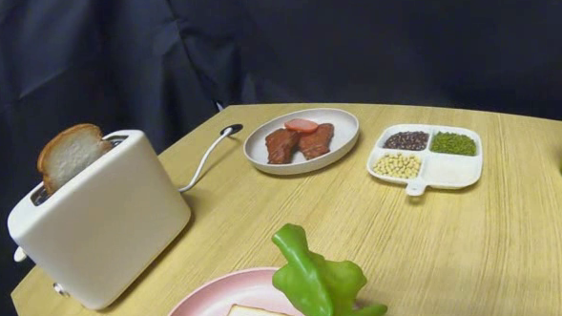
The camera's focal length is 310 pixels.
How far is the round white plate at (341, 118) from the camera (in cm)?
55.5
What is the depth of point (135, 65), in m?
0.856
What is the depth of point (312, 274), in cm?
15.9
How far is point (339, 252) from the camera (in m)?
0.338
